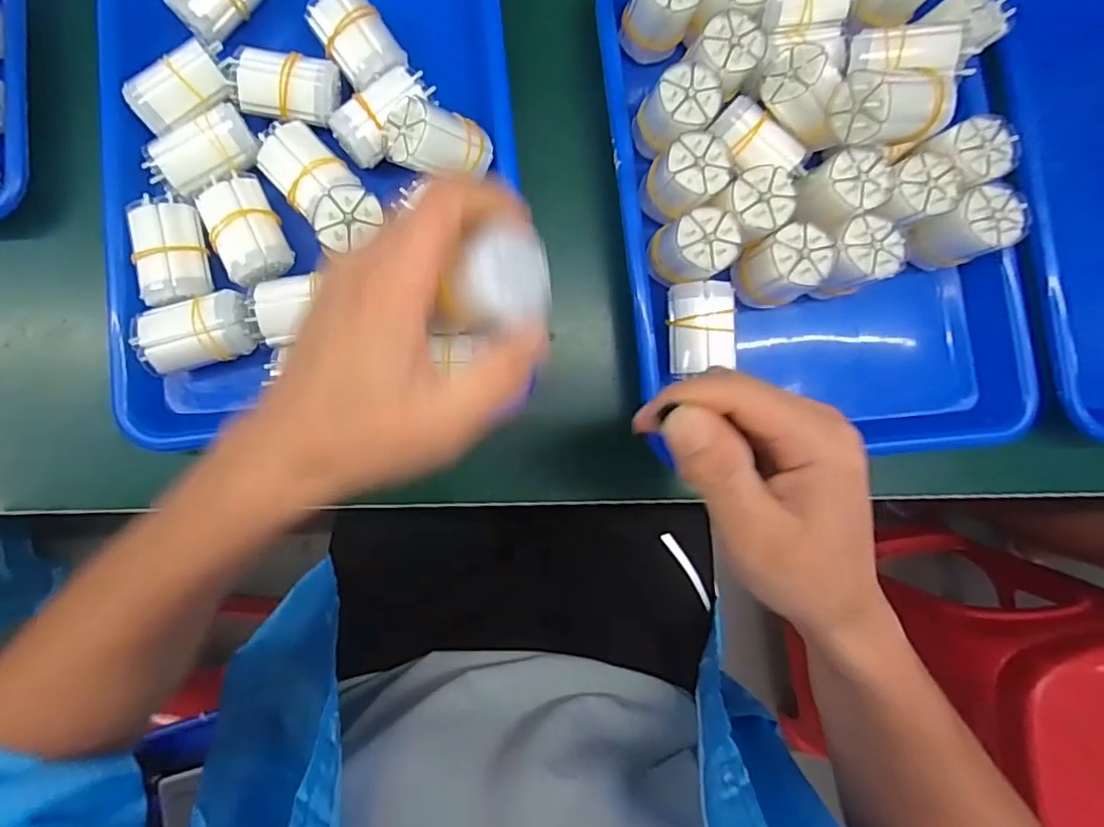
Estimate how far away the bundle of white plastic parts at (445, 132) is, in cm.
36.2
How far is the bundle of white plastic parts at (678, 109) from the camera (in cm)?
37.2
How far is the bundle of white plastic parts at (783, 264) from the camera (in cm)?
36.4
